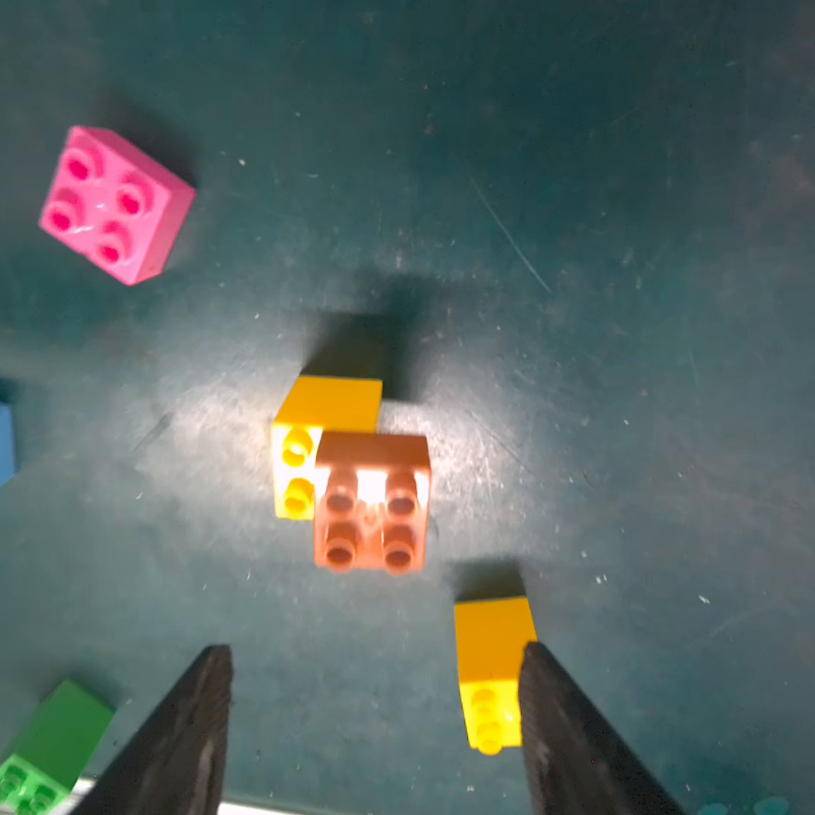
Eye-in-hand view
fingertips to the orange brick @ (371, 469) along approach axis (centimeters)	5
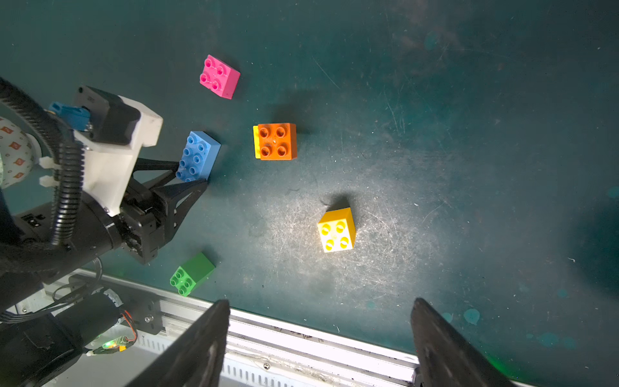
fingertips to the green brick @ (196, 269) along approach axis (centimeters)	16
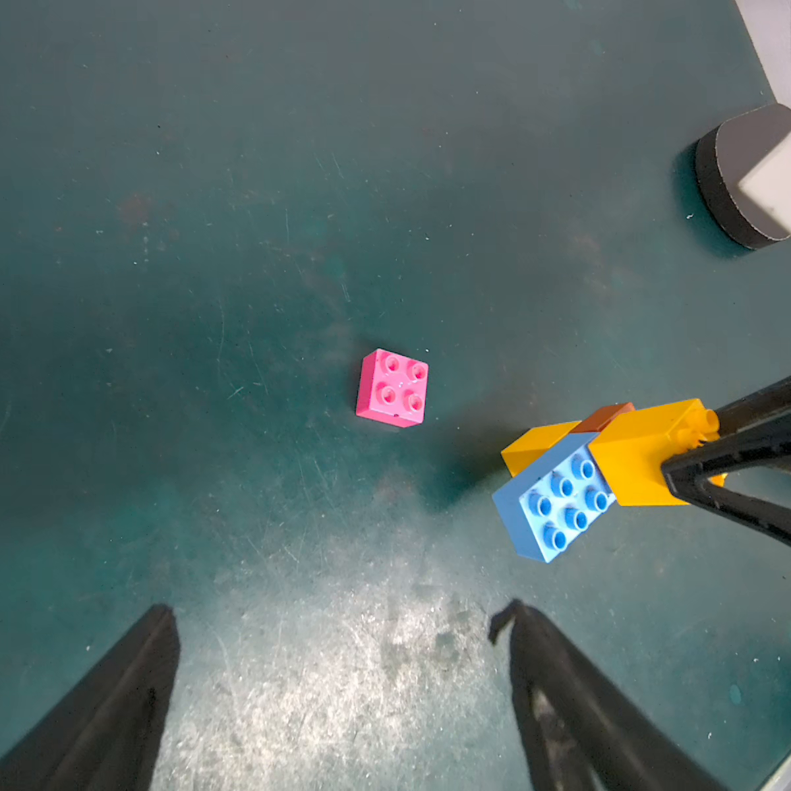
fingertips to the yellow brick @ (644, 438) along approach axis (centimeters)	10
